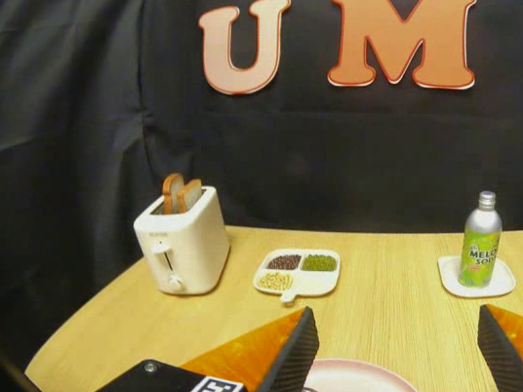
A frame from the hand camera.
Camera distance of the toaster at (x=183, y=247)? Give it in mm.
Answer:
Roughly 523mm from the viewpoint.
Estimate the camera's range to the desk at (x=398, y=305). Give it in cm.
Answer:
It's 43.7cm away.
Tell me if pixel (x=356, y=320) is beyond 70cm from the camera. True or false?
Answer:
False.
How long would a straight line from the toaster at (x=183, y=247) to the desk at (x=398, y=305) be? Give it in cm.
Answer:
35.9cm
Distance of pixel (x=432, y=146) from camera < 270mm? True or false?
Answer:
False.
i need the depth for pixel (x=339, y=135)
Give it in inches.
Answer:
Depth: 28.9in.
